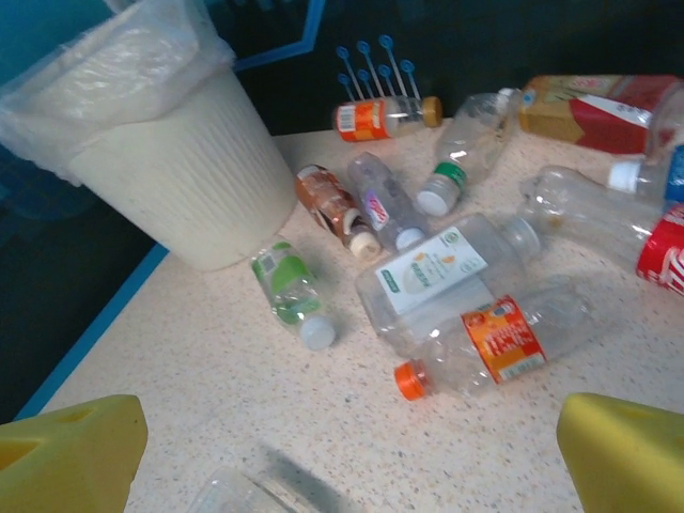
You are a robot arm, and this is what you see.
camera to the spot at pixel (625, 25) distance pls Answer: Looks like 0.422m.
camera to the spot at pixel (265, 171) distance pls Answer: Looks like 0.568m.
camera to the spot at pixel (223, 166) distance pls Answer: Looks like 0.512m.
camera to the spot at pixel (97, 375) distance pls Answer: Looks like 0.581m.
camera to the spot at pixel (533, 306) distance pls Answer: Looks like 0.299m.
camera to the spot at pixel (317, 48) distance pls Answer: Looks like 0.613m.
